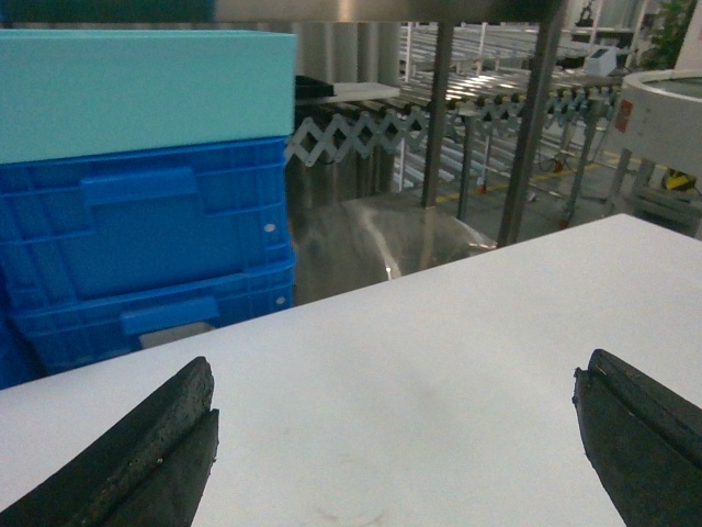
Operator: How far does the surface at (48, 491) lie from the point of view of this shot? Answer in a sentence.
Robot: That's 66 millimetres.
Operator: Estimate the camera's range to the surface at (246, 506). Tell me briefly.
Robot: Somewhere near 340 millimetres.
Operator: Which is further into the scene, the surface at (290, 438) or the surface at (438, 64)? Tell me briefly.
Robot: The surface at (438, 64).
Operator: Say whether the surface at (144, 449) sits closer to the lens than the surface at (59, 255) does. Yes or no?
Robot: Yes
Operator: distance camera the surface at (369, 403)
Tell me briefly.
Robot: 437 millimetres or so.
